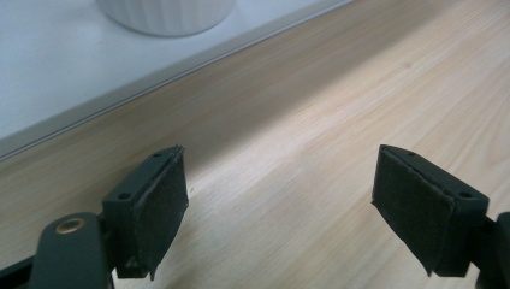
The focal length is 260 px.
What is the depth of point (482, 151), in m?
0.163
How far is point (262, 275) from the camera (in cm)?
11.1
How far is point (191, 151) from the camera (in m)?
0.133
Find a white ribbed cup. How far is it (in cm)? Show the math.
Pixel: (160, 17)
Opposite edges: (112, 18), (224, 18)
Apparent span = 224 − 112 = 112 px
Actual span ≈ 6.2 cm
Distance = focal length × actual span ÷ apparent span = 260 × 6.2 ÷ 112 = 14.4 cm
